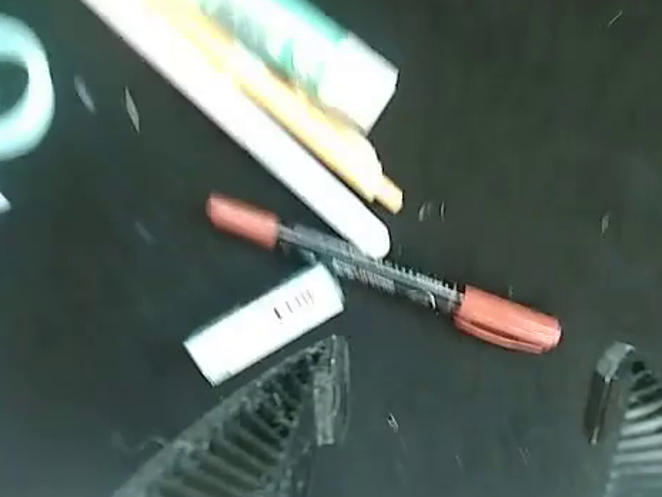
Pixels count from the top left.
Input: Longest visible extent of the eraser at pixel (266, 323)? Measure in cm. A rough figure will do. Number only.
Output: 6
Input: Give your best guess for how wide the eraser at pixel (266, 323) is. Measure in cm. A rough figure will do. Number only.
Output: 2
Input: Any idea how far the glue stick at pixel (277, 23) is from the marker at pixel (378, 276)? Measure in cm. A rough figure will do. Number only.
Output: 10
